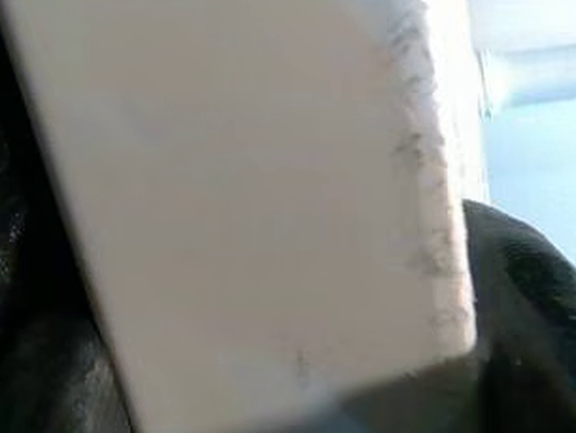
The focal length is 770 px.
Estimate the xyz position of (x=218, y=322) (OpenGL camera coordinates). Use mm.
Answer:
(-6, -9, -69)

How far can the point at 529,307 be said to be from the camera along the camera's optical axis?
68 mm

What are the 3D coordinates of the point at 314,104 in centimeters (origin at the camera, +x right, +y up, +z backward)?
(0.2, 0.9, -6.1)

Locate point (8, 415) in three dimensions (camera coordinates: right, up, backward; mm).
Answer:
(-23, -17, -63)

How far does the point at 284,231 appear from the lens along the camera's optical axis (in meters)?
0.07

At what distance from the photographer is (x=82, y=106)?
0.06 metres

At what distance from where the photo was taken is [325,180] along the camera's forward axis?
0.209 ft

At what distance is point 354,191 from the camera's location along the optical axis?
0.06m

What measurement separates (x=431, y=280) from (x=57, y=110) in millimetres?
35

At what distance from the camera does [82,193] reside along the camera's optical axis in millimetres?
67

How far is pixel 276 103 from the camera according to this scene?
62 millimetres

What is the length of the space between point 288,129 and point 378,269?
0.046 feet

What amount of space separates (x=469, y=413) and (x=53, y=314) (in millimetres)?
39

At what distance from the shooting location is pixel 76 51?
0.06m

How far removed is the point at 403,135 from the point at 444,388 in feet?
0.08

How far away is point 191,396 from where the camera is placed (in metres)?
0.07

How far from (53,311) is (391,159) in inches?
1.41
